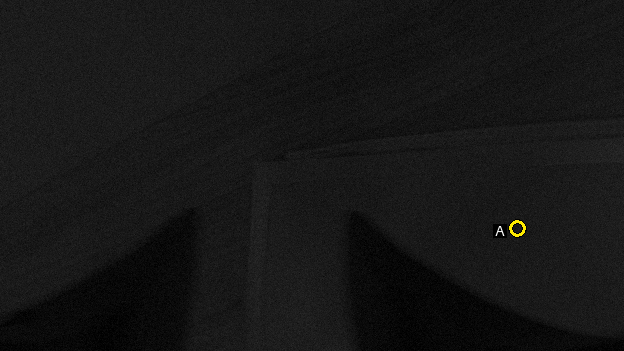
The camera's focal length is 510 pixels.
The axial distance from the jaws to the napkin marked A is 1.3 cm.
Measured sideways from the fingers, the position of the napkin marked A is 8.4 cm right.
